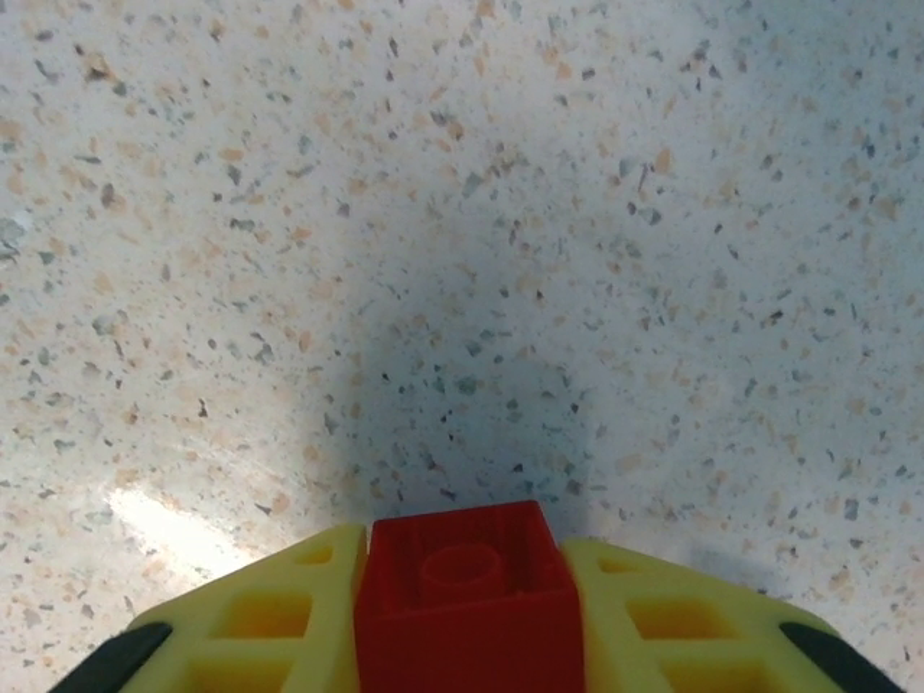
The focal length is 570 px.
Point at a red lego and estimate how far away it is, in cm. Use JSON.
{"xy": [459, 612], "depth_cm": 7.6}
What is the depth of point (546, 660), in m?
0.071
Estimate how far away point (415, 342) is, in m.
0.102
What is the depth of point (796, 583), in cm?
11.7
